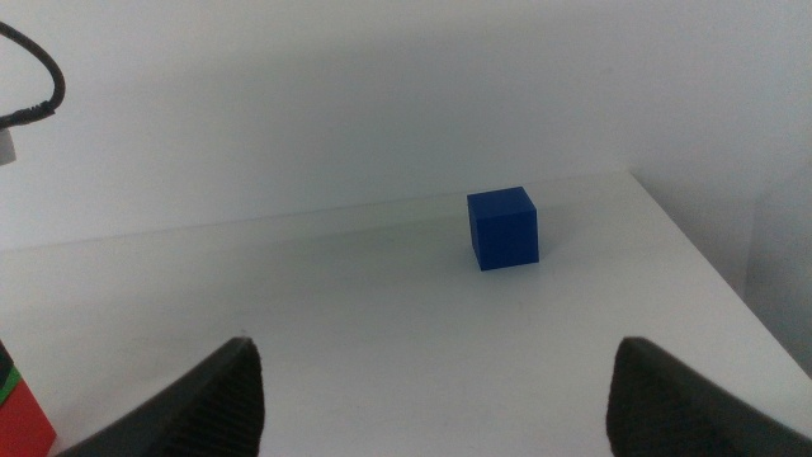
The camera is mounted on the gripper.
tool tip to the red cube at (19, 413):
333 millimeters
